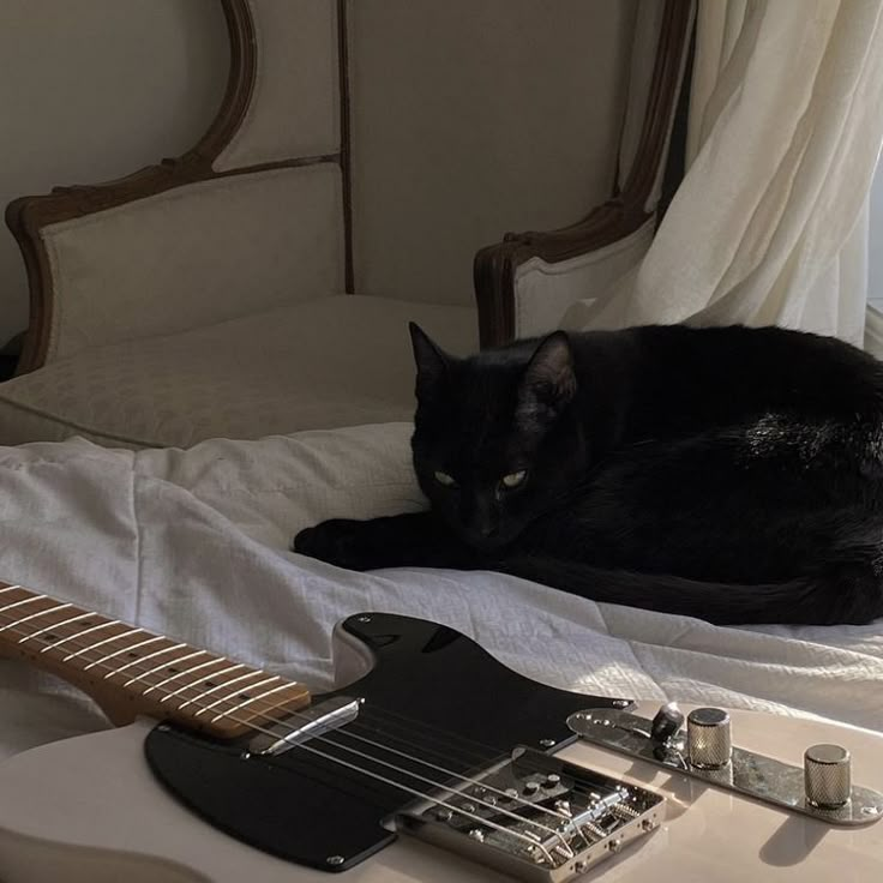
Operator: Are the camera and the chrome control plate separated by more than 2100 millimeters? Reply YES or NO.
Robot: NO
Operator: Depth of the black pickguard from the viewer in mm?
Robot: 965 millimeters
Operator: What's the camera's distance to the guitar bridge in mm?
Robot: 870 millimeters
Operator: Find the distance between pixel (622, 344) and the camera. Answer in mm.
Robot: 1423 millimeters
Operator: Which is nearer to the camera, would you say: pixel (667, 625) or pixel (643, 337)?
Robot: pixel (667, 625)
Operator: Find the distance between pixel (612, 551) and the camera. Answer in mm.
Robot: 1256 millimeters
